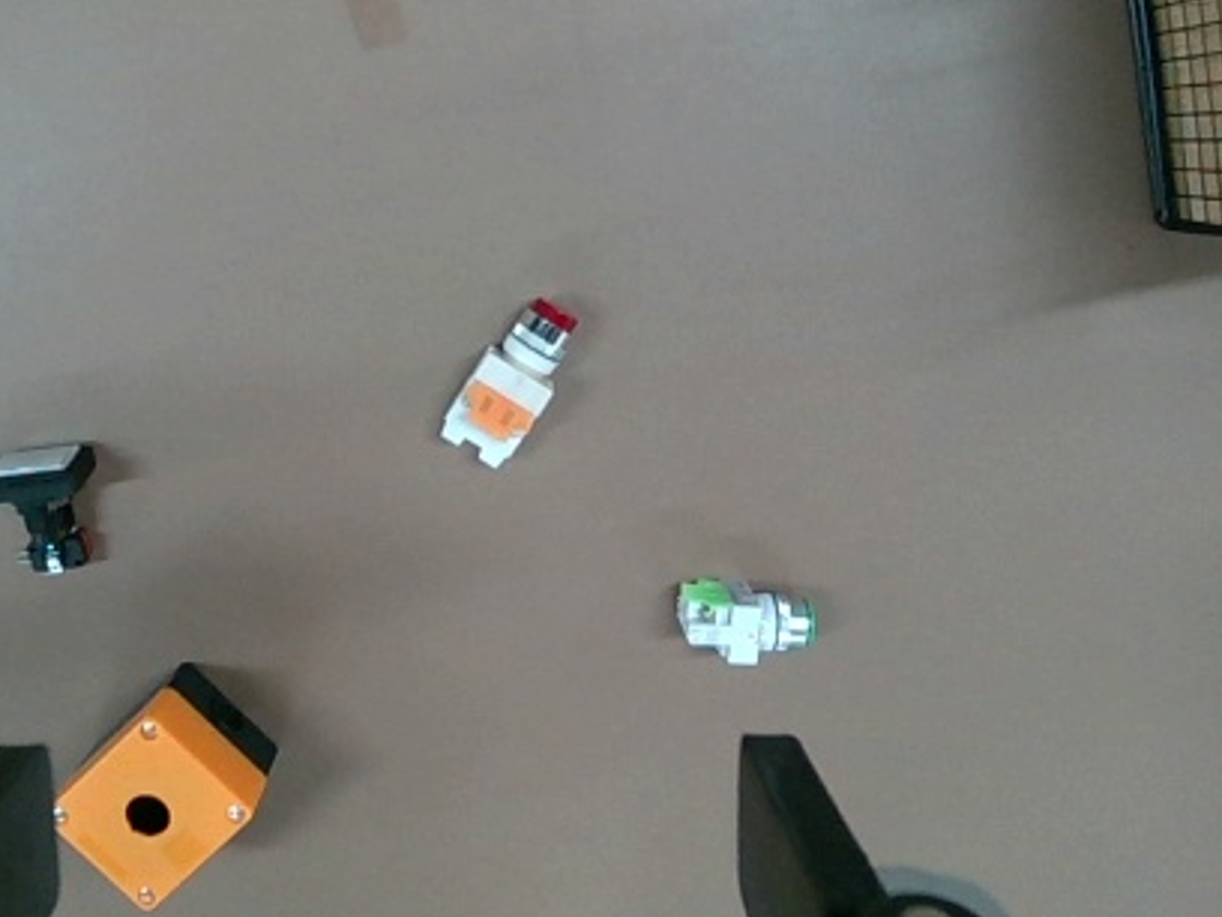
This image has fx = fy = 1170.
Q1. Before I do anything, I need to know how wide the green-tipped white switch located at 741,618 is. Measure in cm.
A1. 4

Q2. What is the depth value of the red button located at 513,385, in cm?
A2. 56

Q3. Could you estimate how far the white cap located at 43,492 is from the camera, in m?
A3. 0.57

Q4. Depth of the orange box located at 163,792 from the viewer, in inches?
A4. 22

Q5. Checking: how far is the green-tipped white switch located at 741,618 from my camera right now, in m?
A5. 0.56

